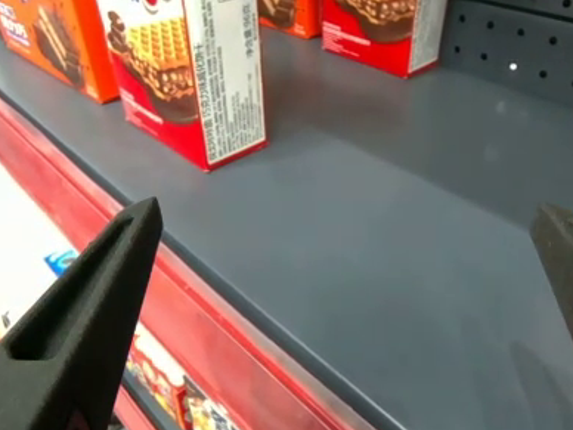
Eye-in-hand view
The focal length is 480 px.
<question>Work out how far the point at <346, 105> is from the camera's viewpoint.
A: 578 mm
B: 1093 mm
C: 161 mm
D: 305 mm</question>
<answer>D</answer>
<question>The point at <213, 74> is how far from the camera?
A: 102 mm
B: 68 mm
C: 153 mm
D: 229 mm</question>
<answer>D</answer>
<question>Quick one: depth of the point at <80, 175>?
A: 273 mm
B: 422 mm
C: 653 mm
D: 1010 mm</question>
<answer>A</answer>
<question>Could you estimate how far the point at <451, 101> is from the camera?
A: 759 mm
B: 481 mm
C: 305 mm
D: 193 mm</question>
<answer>C</answer>
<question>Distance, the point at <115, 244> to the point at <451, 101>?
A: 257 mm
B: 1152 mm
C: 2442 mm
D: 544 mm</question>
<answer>A</answer>
